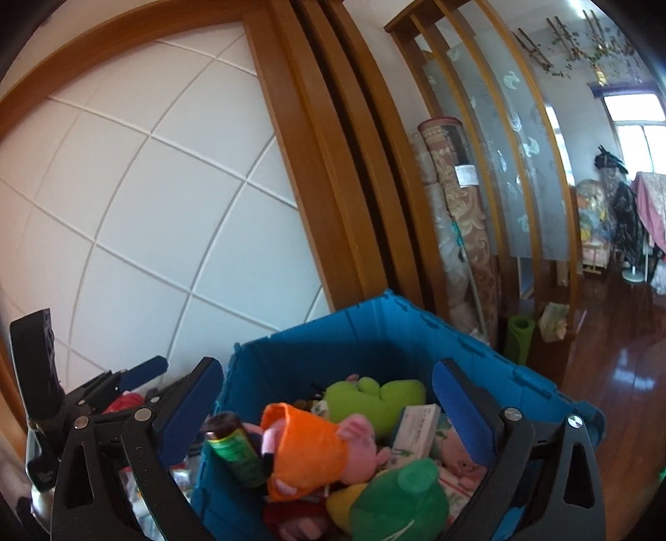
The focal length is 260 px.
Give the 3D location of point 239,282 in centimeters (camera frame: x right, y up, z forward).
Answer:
(-29.7, 0.4, 83.7)

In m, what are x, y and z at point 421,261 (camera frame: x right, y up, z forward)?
(0.370, 0.090, 0.964)

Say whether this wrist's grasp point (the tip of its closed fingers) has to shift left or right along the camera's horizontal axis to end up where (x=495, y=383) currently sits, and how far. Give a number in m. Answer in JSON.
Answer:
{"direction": "right", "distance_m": 0.216}

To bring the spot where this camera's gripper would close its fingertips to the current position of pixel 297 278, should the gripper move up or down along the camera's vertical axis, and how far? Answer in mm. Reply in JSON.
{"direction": "up", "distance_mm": 56}

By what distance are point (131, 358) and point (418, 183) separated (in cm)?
125.8

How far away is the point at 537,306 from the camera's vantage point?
992 mm

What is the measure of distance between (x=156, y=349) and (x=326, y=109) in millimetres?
1008

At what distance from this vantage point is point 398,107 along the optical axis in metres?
1.014

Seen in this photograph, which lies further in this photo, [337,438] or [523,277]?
[523,277]

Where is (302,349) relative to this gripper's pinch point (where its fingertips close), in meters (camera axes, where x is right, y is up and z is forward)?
(-0.062, -0.124, 0.488)

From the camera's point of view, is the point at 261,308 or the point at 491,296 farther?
the point at 491,296

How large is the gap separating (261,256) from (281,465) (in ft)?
2.332

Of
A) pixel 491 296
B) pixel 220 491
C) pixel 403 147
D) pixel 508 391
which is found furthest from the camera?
pixel 491 296

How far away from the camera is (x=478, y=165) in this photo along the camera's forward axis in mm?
1011

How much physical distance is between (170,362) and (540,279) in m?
1.647

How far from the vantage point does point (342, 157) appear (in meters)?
0.765

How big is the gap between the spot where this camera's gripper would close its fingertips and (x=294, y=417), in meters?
0.198

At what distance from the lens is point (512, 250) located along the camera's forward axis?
1.094 meters

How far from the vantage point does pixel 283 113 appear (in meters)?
0.713

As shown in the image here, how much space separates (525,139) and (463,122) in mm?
335

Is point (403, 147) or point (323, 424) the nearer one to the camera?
point (323, 424)

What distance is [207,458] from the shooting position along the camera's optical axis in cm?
23.2

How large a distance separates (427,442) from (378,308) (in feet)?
1.234

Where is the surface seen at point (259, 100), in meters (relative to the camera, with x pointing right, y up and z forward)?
(-0.258, 0.692, 0.766)

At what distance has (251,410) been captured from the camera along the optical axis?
0.440 metres

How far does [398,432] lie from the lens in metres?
0.348

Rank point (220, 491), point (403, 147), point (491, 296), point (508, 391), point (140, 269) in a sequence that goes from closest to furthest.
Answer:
point (220, 491)
point (508, 391)
point (140, 269)
point (403, 147)
point (491, 296)
